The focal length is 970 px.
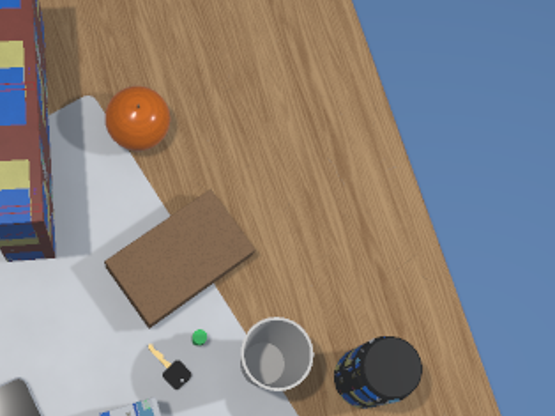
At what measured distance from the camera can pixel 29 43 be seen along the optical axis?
0.98 m

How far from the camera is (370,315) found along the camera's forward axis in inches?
45.25

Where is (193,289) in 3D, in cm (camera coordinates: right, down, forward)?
(-9.5, 9.1, 108.8)

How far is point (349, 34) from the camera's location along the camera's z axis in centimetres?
123.9

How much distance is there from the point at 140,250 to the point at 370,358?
11.27 inches

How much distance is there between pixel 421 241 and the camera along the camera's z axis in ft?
3.88

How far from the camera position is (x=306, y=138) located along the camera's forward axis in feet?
3.92

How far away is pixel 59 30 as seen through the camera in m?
1.18

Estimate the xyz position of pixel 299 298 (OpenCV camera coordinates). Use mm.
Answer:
(26, 106, 1142)

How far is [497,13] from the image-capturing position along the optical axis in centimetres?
215.4

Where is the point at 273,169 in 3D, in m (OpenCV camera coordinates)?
(-0.005, -0.047, 1.177)

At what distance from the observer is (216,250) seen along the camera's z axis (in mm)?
1103

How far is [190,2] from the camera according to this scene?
47.89 inches
